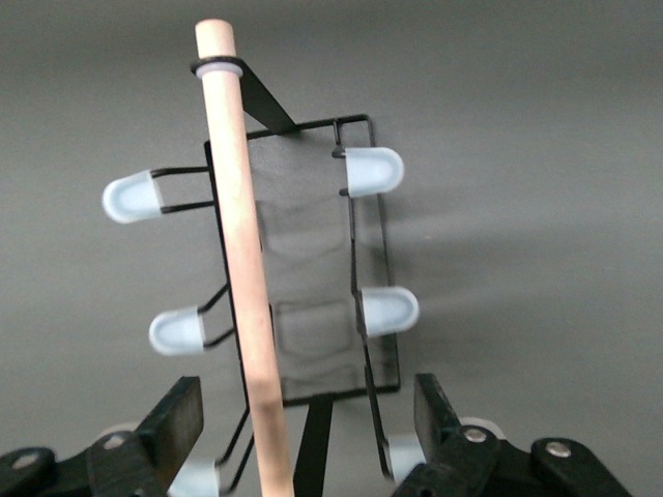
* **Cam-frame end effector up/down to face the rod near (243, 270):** up
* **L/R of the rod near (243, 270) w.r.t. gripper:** left
